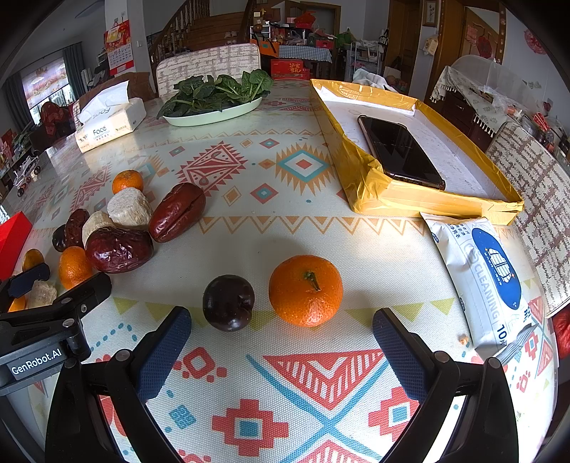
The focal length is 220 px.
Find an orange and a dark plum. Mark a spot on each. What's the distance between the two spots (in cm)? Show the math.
Orange: at (305, 285), depth ≈ 9.3 cm
Dark plum: at (228, 299), depth ≈ 9.8 cm
Offset in the image plane ≈ 3.6 cm
Depth offset = 9.8 - 9.3 = 0.5 cm
Total distance = √(offset in the image plane² + depth offset²) = √(3.6² + 0.5²) = 3.6 cm
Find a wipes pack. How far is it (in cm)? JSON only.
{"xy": [464, 238], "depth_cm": 11.5}
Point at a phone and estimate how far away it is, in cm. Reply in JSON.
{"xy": [400, 155], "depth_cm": 19.6}
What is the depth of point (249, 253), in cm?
13.9
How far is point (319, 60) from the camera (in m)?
1.810
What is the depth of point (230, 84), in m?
0.245
